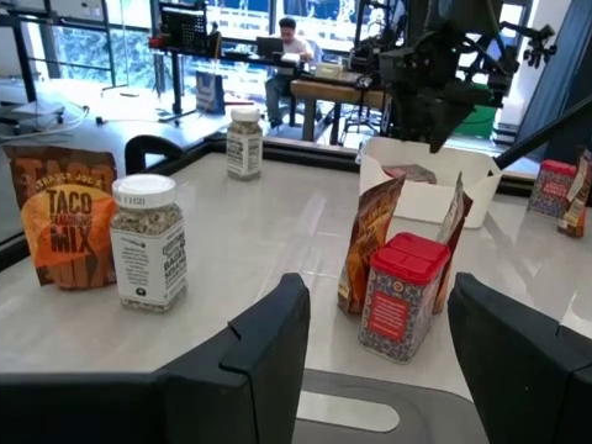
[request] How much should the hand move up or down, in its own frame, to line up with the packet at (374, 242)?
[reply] 7.8 cm down
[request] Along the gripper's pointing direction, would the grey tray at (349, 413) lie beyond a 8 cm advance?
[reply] Yes
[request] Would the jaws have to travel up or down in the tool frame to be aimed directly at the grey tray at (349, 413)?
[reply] Down
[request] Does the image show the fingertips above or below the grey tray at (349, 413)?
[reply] Above
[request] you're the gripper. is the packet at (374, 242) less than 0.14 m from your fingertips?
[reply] No
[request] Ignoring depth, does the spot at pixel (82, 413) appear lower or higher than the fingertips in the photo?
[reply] Lower
